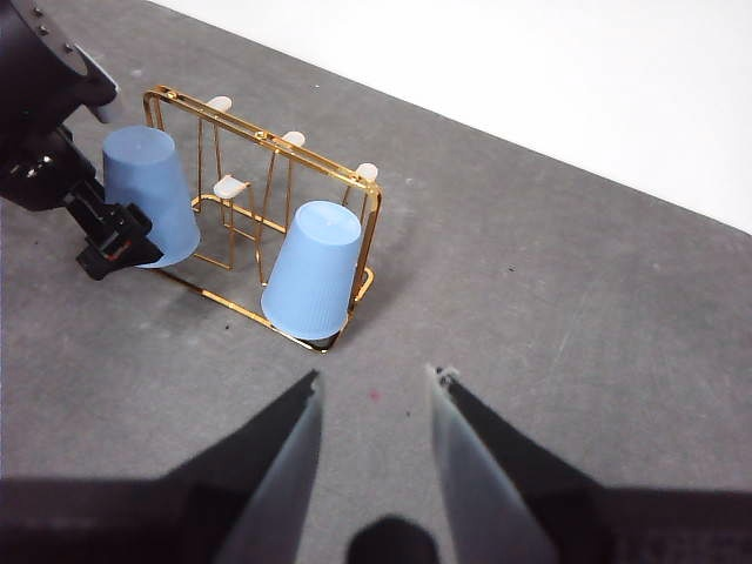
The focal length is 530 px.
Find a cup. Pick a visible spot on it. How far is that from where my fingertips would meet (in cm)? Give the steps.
Where the fingertips would meet: pixel (384, 382), depth ≈ 13.4 cm
Cup: pixel (145, 176), depth ≈ 43.1 cm
Forward = object depth - fingertip depth = 43.1 - 13.4 = 29.7 cm
Right of the fingertips ≈ -19.4 cm
Down from the fingertips ≈ -11.0 cm
Distance = √(forward² + right² + down²) = √(29.7² + (-19.4)² + (-11.0)²) = 37.1 cm
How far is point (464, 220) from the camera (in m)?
0.693
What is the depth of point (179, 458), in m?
0.427
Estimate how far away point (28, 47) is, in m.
0.301
